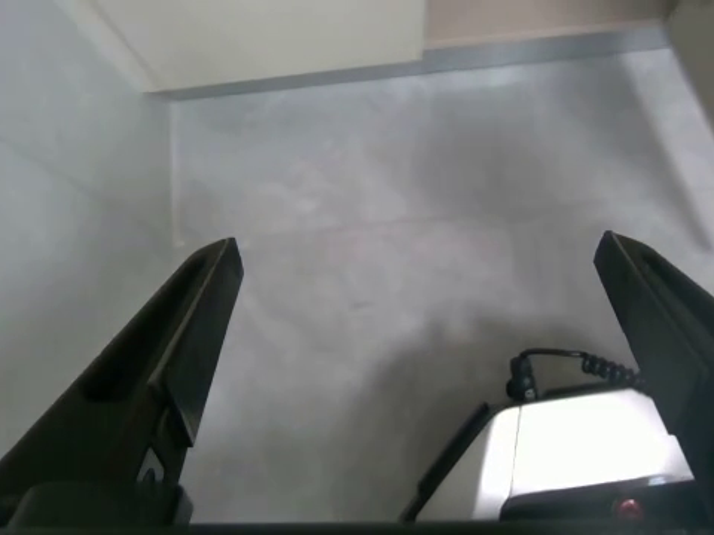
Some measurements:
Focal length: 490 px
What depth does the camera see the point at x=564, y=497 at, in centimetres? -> 46 centimetres
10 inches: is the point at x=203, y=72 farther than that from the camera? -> yes
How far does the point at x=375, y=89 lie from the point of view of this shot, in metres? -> 0.84 metres
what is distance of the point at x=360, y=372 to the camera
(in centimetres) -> 73 centimetres
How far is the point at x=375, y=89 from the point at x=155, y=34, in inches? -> 14 inches
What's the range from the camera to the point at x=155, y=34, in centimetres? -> 62 centimetres
